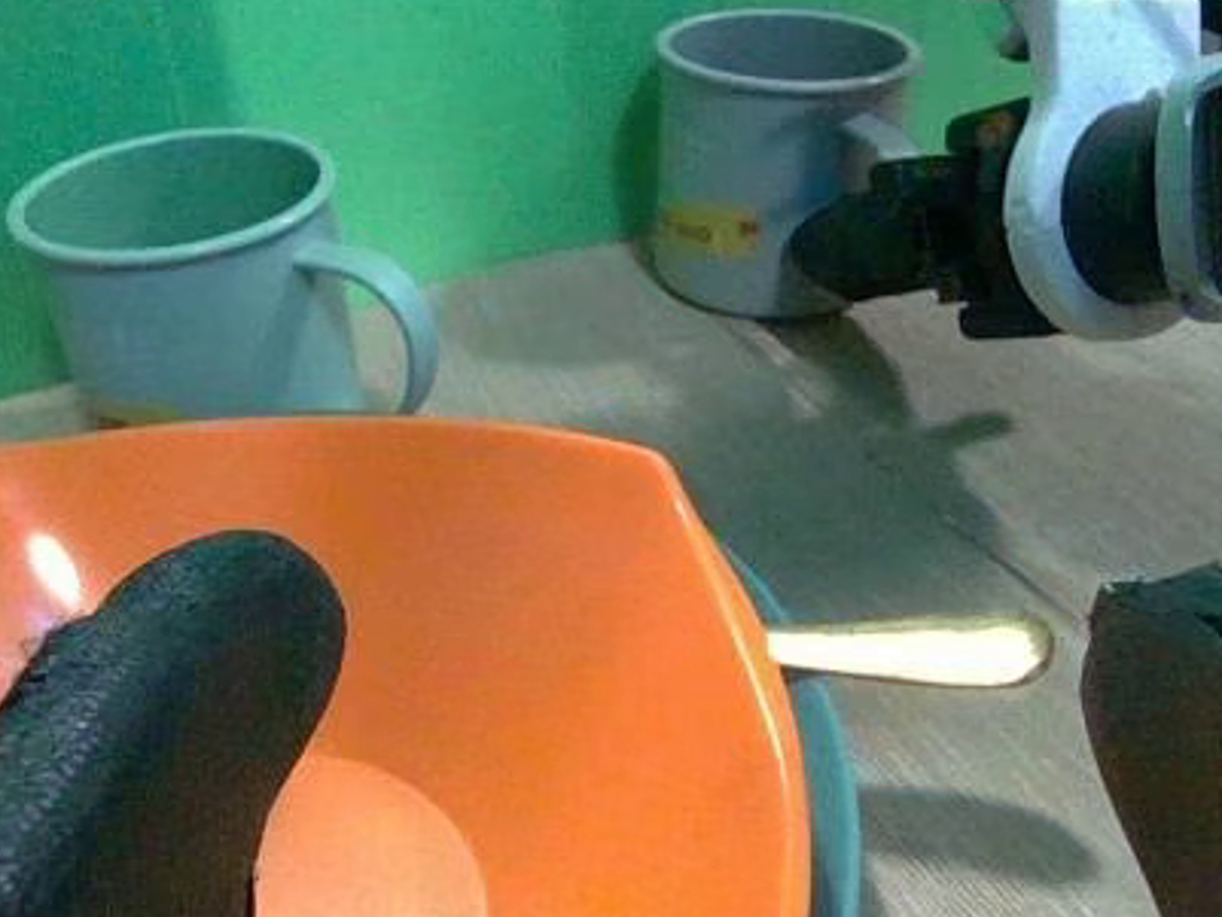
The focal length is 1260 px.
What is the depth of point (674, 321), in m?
0.424
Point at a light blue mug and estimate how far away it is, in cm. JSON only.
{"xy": [196, 263], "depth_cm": 29.7}
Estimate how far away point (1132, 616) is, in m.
0.094
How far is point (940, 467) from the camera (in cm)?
35.7
